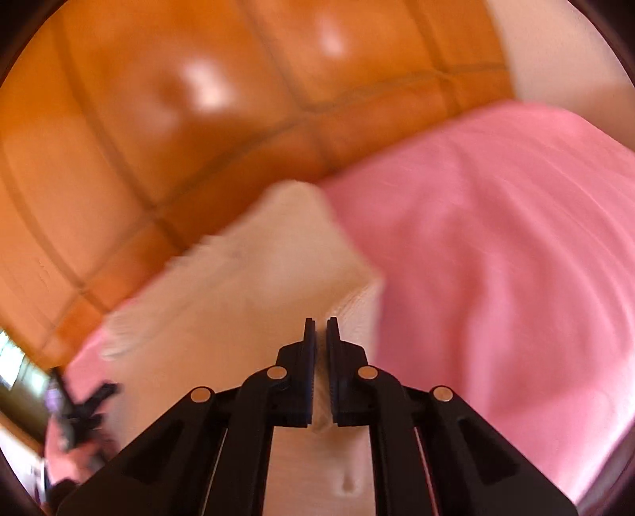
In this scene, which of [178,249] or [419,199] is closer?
[419,199]

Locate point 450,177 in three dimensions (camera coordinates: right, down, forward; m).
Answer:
(0.209, -0.142, 0.324)

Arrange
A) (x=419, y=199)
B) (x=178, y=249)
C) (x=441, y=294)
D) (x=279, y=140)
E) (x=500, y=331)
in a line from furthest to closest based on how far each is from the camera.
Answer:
(x=178, y=249)
(x=279, y=140)
(x=419, y=199)
(x=441, y=294)
(x=500, y=331)

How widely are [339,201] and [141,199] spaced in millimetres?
479

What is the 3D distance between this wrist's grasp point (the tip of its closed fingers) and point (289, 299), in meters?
0.11

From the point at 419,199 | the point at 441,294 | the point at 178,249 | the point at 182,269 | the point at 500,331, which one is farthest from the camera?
the point at 178,249

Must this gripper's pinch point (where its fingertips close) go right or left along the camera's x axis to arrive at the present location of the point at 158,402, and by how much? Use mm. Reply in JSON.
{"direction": "left", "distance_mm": 198}

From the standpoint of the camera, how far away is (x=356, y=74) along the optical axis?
42.4 cm

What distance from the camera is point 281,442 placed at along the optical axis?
0.15 m

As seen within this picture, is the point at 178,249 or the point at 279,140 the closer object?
the point at 279,140

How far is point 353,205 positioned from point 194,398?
363 mm

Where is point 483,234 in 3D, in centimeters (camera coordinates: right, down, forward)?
(18.3, -3.7, 22.2)

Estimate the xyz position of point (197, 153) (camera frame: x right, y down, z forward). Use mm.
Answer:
(-266, -257, 457)

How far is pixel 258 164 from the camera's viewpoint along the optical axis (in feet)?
1.67

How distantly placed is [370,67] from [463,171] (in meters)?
0.34

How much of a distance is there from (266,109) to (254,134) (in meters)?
0.06

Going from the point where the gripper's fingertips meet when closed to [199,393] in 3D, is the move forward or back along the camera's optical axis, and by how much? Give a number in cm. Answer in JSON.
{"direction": "back", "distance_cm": 6.6}

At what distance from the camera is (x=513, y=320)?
147mm

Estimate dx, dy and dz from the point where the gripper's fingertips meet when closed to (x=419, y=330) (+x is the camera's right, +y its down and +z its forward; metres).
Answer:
(0.085, 0.015, 0.059)

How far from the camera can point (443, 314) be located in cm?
18.6

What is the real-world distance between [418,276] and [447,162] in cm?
26.3

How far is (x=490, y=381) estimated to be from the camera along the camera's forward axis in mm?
127

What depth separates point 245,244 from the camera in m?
0.35

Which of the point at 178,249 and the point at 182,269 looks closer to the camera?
the point at 182,269

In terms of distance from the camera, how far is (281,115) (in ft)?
1.50

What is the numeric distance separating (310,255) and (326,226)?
0.05 meters

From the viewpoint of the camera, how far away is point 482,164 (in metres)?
0.31
